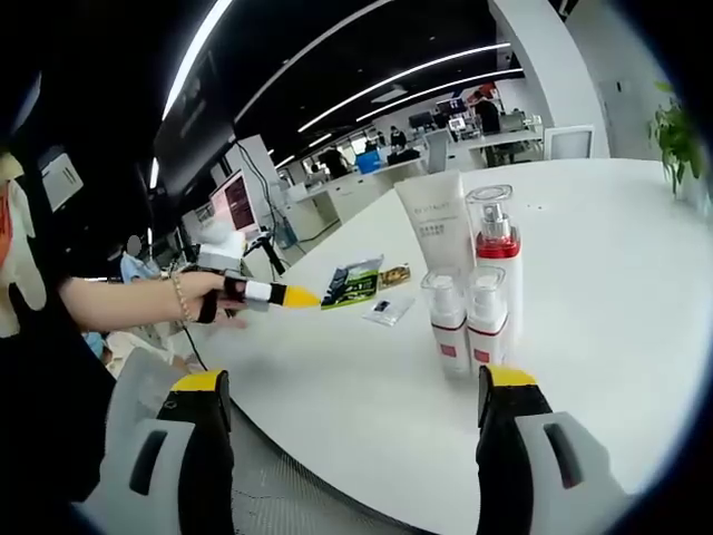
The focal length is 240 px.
[request] Please identify which of point column 451, row 79 and point column 480, row 351 is nearest the camera. Format: JSON
[reply] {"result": "point column 480, row 351"}
[request] I wonder if point column 514, row 178 is further away from the camera than point column 284, row 361. Format: JSON
[reply] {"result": true}
[request] Compared with point column 552, row 300, is point column 428, row 422 farther from the camera? Format: JSON
[reply] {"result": false}
[request] Camera distance of point column 313, row 144 (cm)? Format: JSON
[reply] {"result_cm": 495.9}
